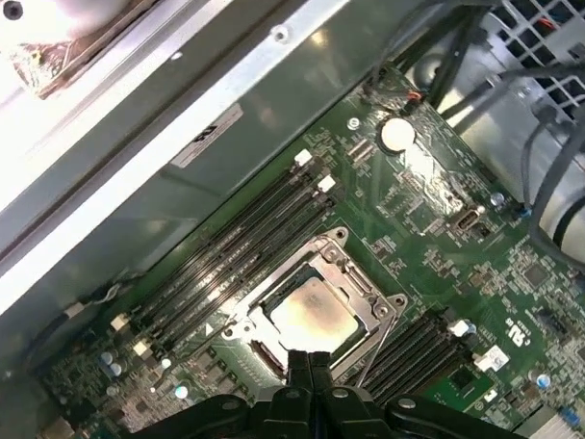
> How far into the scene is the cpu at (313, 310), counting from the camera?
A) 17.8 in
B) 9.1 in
B) 9.1 in
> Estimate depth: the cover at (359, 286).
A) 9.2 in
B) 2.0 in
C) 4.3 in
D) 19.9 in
A) 9.2 in
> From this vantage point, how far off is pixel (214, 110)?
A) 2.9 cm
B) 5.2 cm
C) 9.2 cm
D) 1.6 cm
C) 9.2 cm
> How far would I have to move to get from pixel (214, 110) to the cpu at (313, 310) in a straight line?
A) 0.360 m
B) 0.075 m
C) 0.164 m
C) 0.164 m
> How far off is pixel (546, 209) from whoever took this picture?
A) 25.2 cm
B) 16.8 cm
A) 25.2 cm
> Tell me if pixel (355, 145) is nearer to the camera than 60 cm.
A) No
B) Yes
B) Yes
